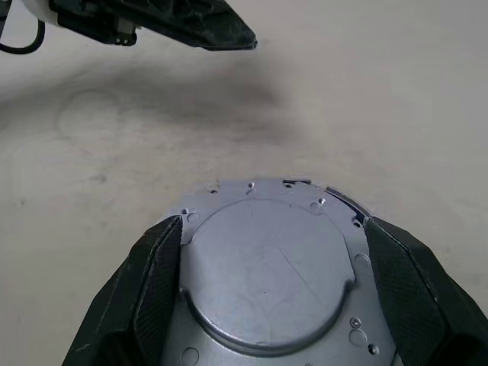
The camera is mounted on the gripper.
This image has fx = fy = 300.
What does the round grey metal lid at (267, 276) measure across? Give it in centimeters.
about 5.3 cm
